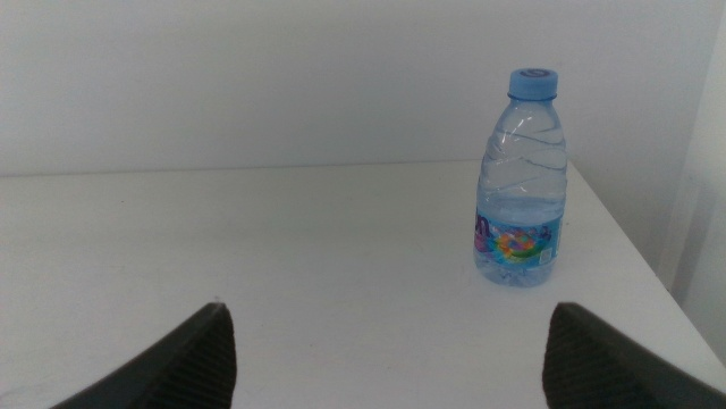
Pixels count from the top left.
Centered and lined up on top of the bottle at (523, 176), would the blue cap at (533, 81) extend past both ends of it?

no

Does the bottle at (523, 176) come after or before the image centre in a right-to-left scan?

before

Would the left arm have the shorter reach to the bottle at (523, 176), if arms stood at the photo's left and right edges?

no

